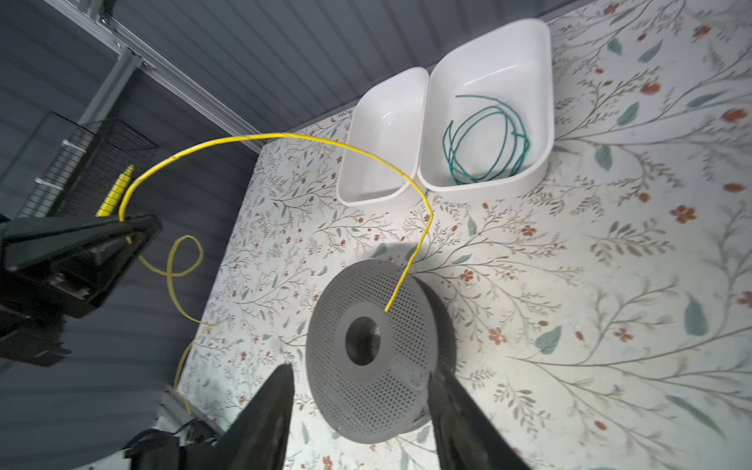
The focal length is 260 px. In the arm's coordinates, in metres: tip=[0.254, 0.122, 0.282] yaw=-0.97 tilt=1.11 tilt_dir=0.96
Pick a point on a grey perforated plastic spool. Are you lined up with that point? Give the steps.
Grey perforated plastic spool: at (372, 398)
Going straight down, the gripper lands at: (503, 387)
Offset right in the image ≈ -0.129 m
Offset up in the image ≈ -0.010 m
Image right, in the arm's axes = (cos(yaw), sin(yaw)) = (cos(-0.97), sin(-0.97)) = (0.565, -0.825)
Image up, in the arm's axes = (-sin(yaw), cos(yaw)) = (0.825, 0.565)
Move = offset right * image right + offset up * image up = -0.129 * (0.565, -0.825) + (-0.010) * (0.825, 0.565) = (-0.081, 0.101) m
New position = tip + move = (0.254, 0.122) + (-0.081, 0.101) = (0.173, 0.223) m
Length of the move = sqrt((-0.081)^2 + 0.101^2) = 0.129 m
Lined up (within 0.02 m)? 0.129 >= 0.02, so no
